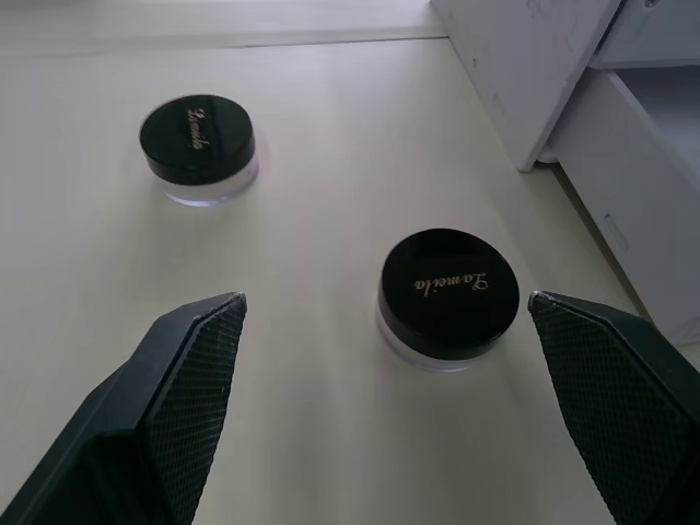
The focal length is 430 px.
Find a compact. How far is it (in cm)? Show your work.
Pixel: (448, 289)
Endpoints: (392, 348), (492, 248)
Size in the image = √((492 - 392)² + (348 - 248)²) = 141 px
Real size ≈ 5.3 cm
Depth = focal length · real size / size in the image = 430 · 5.3 / 141 = 16.2 cm
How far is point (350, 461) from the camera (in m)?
0.141
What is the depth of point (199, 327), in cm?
7.5
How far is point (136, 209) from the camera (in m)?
0.204
